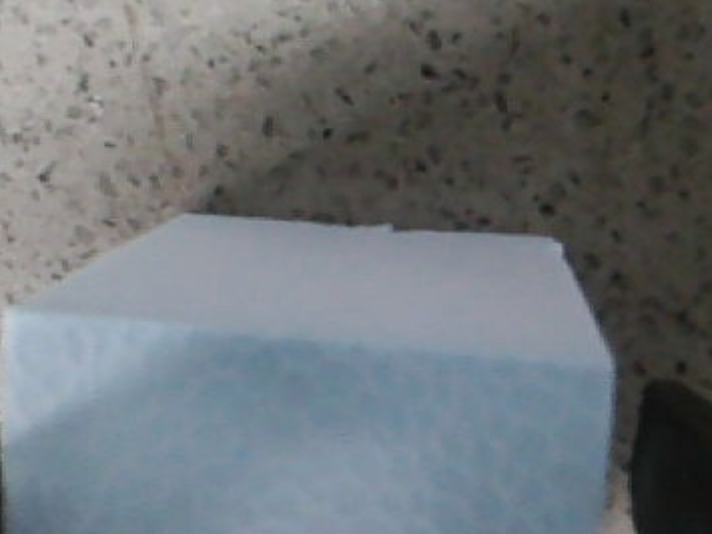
1. Where in the image can you see the block?
(307,488)
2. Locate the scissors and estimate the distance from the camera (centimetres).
No scissors in view, so I can't say.
3. Find the scale and give the pixel.
The camera can't see the scale from here.
